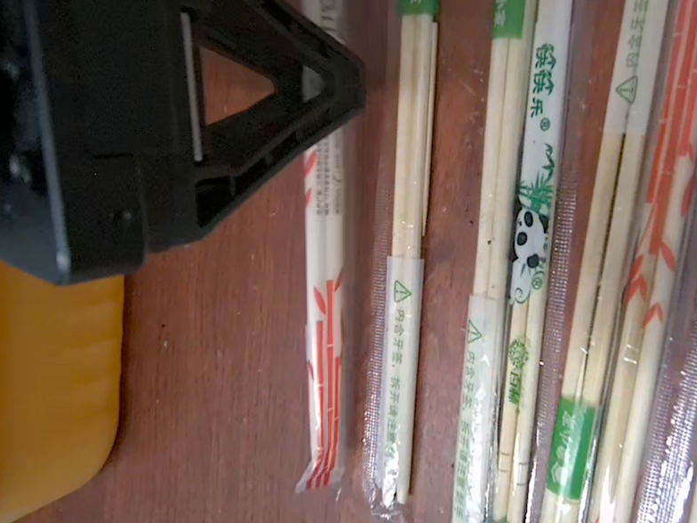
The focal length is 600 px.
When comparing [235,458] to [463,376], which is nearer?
[463,376]

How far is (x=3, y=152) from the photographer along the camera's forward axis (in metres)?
0.13

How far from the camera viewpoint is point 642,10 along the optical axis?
5.71 inches

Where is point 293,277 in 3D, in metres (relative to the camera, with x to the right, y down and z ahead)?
(-0.017, 0.005, 0.229)

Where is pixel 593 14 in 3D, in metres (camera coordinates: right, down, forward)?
(0.068, -0.063, 0.155)

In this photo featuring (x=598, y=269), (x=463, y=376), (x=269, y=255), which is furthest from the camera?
(x=269, y=255)

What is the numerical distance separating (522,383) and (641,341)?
0.122 feet

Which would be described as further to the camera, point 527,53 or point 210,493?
point 210,493

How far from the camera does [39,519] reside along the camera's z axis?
34.3 centimetres

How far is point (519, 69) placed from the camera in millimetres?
168

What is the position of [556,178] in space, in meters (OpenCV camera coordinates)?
(0.060, -0.022, 0.163)

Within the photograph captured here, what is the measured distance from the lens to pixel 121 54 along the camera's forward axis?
124mm

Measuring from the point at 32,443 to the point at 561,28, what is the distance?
234 millimetres

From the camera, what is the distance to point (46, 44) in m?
0.12

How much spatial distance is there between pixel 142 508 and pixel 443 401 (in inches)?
6.45

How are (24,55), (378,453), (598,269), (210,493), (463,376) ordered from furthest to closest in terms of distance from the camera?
1. (210,493)
2. (378,453)
3. (463,376)
4. (598,269)
5. (24,55)

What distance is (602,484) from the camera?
15.8cm

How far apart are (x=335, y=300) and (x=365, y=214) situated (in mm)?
30

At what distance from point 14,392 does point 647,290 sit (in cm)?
22.2

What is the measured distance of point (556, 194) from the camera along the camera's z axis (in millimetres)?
163

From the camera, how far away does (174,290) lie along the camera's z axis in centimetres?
26.9

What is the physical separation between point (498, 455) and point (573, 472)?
0.02 meters

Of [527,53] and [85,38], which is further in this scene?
[527,53]
